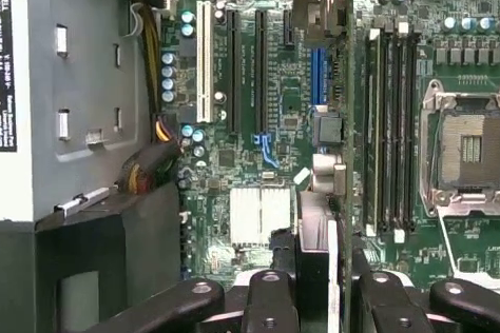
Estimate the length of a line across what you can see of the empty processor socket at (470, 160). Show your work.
Physical span ~ 8.8 cm
Edges: (469, 211), (472, 91)
Span in the image = sqrt((472 - 469)**2 + (211 - 91)**2) = 120 px
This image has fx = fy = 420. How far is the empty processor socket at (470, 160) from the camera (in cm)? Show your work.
Distance = focal length * physical span / span in the image = 420 * 8.8 / 120 = 30.8 cm
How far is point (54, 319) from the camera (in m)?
0.18
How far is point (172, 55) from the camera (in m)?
0.30
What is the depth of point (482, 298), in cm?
9.7
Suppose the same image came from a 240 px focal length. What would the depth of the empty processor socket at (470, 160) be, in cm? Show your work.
Distance = focal length * physical span / span in the image = 240 * 8.8 / 120 = 17.6 cm
